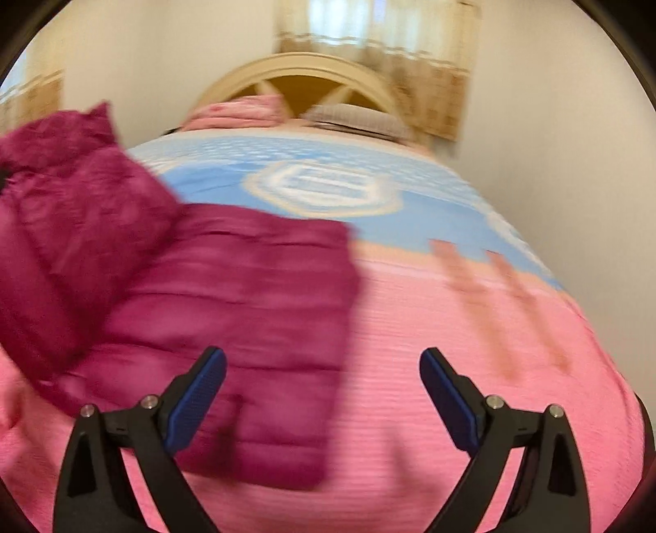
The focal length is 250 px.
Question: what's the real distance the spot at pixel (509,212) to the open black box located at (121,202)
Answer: I don't see an open black box.

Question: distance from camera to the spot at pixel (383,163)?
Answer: It's 760 millimetres away.

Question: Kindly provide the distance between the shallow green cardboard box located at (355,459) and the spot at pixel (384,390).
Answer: I'd need a view that shows the shallow green cardboard box, and this one doesn't.

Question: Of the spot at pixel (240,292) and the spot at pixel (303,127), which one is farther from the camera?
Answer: It would be the spot at pixel (303,127).

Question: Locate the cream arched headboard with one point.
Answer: (303,78)

